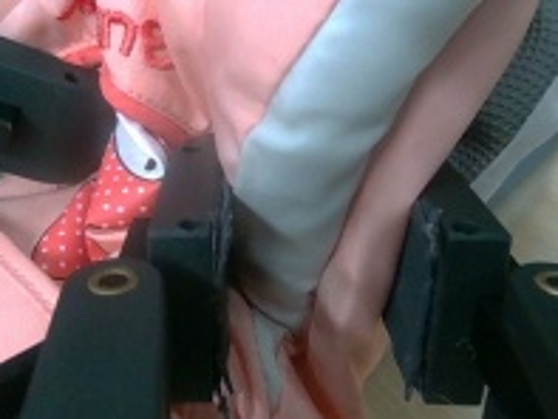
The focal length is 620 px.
camera range to the spot at pixel (307, 185) (meters): 0.07
the spot at pixel (256, 366) behind the spot at pixel (284, 97) (depth) (meters): 0.02
viewer distance to the spot at pixel (366, 298) (meters): 0.09
spatial distance the spot at pixel (259, 411) to the spot at pixel (80, 80) (meters): 0.06
farther from viewpoint the spot at pixel (457, 7) vs the spot at pixel (80, 80): spot at pixel (80, 80)
the spot at pixel (259, 411) distance from lens (meters): 0.09
